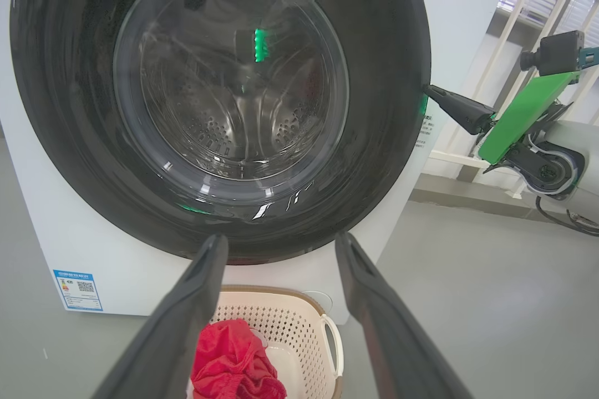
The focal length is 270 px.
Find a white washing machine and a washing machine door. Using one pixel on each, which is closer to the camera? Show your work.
White washing machine: at (73, 232), depth ≈ 39.8 cm
Washing machine door: at (384, 138), depth ≈ 33.6 cm
Compare the depths: 33.6 < 39.8
Closer to the camera: washing machine door
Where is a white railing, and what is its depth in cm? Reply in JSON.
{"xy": [501, 44], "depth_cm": 112.4}
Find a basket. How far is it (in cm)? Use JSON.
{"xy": [290, 297], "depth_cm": 49.8}
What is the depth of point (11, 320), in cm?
46.9
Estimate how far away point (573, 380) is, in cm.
58.6
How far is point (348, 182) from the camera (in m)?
0.37
